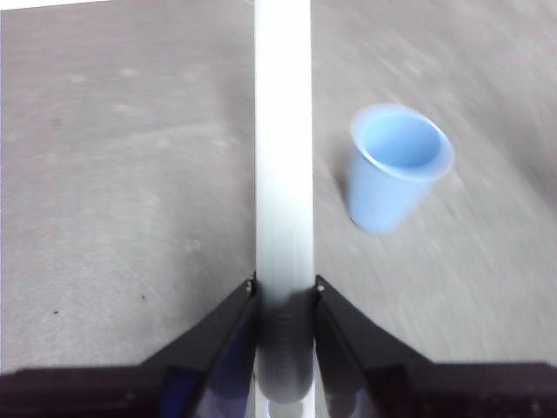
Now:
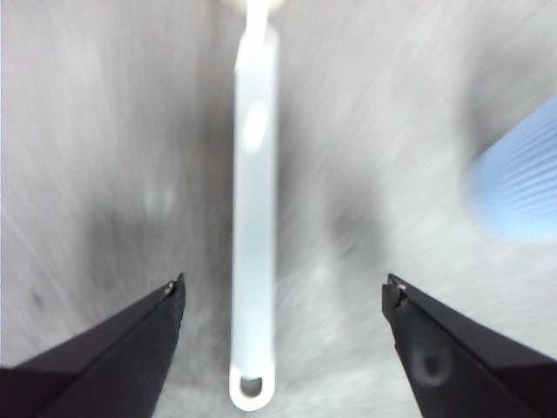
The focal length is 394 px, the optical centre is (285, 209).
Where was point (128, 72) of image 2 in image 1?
[168, 191]
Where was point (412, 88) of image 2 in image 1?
[314, 171]
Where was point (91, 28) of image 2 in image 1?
[149, 175]
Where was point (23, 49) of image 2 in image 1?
[118, 190]
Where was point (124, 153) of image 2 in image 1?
[172, 226]
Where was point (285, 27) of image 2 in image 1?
[243, 156]
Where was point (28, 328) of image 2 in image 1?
[136, 310]
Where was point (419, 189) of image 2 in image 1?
[327, 217]
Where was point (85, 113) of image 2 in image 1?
[151, 212]
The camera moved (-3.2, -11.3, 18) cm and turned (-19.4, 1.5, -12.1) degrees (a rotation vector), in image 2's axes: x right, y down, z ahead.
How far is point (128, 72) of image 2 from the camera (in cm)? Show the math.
Same point in image 1: (168, 191)
Lens distortion: small
With the camera's turn undone = (168, 191) rotated by (19.4, -1.5, 12.1) degrees = (168, 21)
Disparity in y = 21 - 72 = -51 px
Pixels from centre = 21 - 209 = -188 px
Depth = (focal length * move down - pixels from centre * move ahead) / disparity = (394 * (-11.3) - (-188) * 18) / (-51) = (-4452.2 - (-3384)) / (-51) = -1068.2 / (-51) = 20.9 cm
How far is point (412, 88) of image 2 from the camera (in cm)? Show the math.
Same point in image 1: (314, 171)
Lens distortion: small
With the camera's turn undone = (314, 171) rotated by (19.4, -1.5, 12.1) degrees = (329, 34)
Disparity in x = 329 - 412 = -83 px
Pixels from centre = 329 - 285 = 44 px
Depth = (focal length * move right - pixels from centre * move ahead) / disparity = (394 * (-3.2) - 44 * 18) / (-83) = (-1260.8 - 792) / (-83) = -2052.8 / (-83) = 24.7 cm
